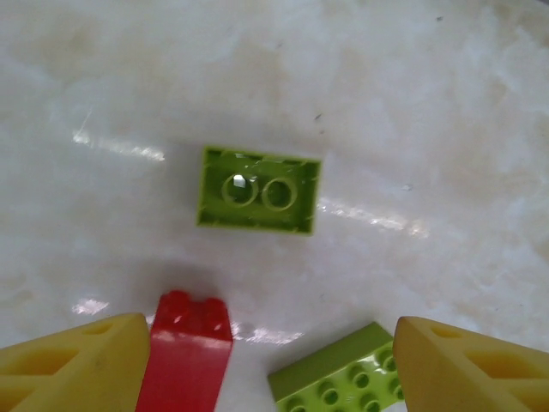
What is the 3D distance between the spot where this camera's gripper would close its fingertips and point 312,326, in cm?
8.2

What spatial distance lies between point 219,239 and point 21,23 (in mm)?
116

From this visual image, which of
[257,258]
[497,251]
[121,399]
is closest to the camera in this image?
[121,399]

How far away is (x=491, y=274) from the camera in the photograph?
187mm

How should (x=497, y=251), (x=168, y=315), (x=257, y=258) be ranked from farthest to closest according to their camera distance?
(x=497, y=251)
(x=257, y=258)
(x=168, y=315)

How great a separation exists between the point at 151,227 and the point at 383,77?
0.130 metres

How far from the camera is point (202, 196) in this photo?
0.428 feet

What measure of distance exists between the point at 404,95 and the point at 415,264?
3.41 inches

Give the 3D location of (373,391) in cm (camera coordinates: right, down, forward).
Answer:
(5.0, 8.6, 15.8)

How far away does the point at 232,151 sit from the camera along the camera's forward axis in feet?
0.423

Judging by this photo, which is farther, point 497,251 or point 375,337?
point 497,251

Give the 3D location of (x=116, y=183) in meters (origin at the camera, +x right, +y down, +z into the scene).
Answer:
(-0.065, -0.011, 0.144)

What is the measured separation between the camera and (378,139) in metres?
0.165

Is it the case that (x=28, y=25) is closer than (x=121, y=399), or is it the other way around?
(x=121, y=399)

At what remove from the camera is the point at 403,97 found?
0.166m

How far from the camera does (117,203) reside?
0.474 ft

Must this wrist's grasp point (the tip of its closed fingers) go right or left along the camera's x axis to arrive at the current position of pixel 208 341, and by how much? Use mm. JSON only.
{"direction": "left", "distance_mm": 24}

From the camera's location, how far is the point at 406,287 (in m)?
0.177

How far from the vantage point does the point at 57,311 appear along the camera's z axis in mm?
144

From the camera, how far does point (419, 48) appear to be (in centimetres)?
16.4

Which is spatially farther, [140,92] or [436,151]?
[436,151]

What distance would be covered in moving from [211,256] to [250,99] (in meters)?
0.073

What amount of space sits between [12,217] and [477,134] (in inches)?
8.76

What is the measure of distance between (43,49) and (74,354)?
0.123m

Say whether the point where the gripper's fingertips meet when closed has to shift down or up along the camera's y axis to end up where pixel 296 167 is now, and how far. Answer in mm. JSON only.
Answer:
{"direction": "up", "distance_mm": 51}

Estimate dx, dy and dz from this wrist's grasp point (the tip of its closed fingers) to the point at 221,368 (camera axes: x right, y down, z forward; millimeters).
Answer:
(-19, 27, 35)

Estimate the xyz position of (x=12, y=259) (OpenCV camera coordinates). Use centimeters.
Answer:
(-10.7, 2.1, 13.9)
